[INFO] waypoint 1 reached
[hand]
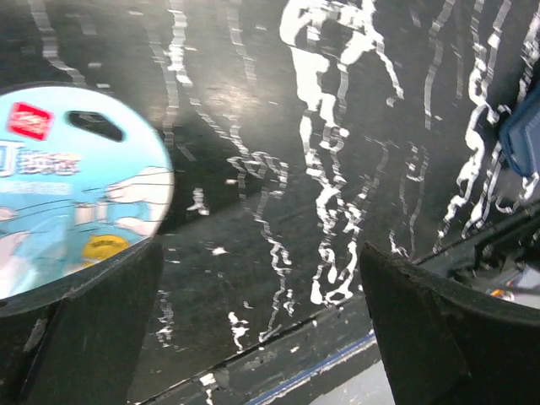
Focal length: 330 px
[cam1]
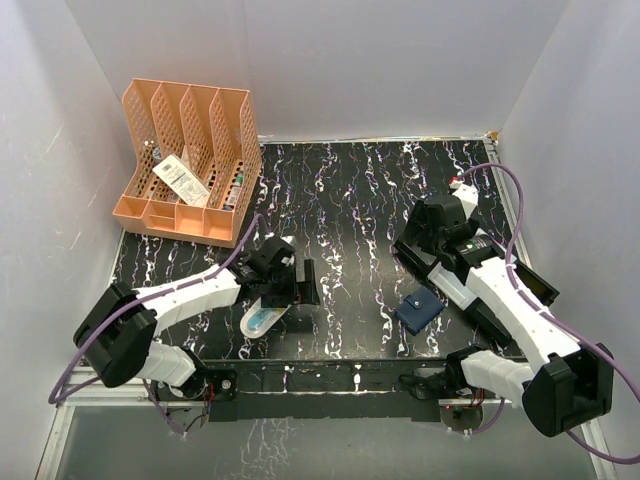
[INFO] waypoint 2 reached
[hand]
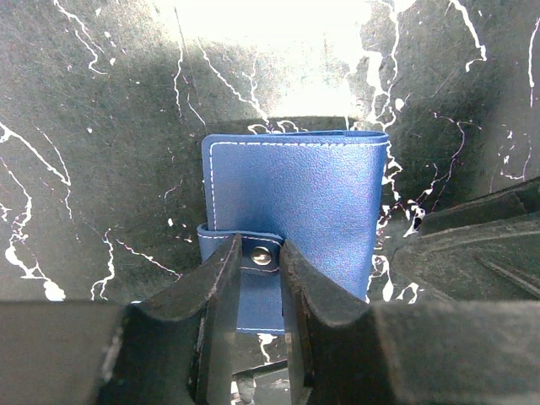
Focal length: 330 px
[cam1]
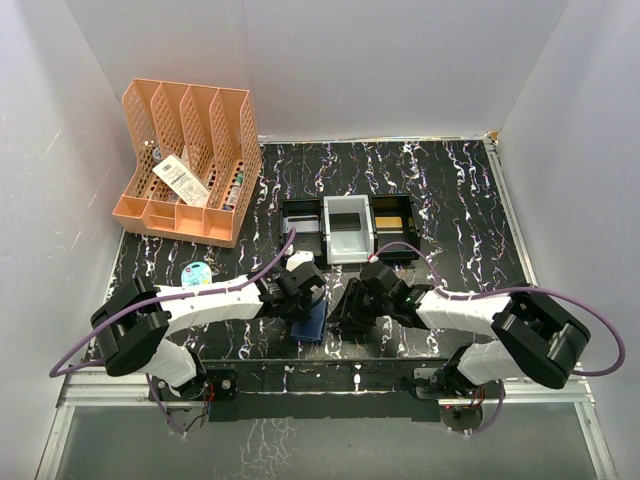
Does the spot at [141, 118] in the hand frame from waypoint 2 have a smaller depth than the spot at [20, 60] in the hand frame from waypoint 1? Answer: No
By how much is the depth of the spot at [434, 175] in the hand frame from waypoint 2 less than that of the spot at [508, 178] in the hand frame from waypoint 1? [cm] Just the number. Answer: 13.3
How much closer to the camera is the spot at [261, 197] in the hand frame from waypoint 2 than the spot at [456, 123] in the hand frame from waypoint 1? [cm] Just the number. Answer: 9.1
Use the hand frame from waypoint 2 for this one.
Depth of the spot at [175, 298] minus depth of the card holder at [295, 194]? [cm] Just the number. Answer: -5.9
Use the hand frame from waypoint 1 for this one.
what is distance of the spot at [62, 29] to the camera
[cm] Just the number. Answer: 11.3
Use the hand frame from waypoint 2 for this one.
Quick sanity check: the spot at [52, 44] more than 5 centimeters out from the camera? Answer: Yes
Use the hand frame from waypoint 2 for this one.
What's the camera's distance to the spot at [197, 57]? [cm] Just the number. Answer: 13.0
